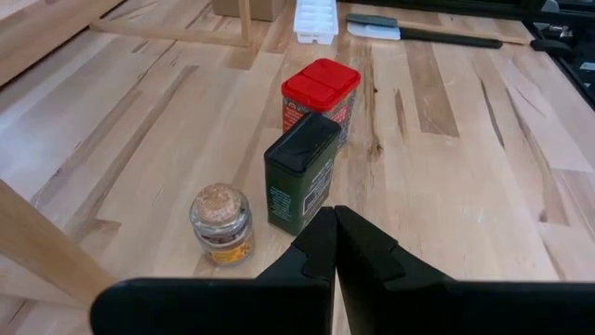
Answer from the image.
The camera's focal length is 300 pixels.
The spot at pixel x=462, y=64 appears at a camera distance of 44.6 cm.
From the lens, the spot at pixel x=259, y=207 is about 26.5 cm away.
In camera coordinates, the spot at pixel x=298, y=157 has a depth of 19.3 cm.
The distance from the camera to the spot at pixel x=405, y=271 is 6.1 cm.
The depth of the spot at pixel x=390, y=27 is 49.9 cm.
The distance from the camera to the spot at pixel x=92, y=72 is 38.8 cm.
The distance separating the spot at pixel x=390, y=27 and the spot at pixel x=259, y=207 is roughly 40.3 cm.
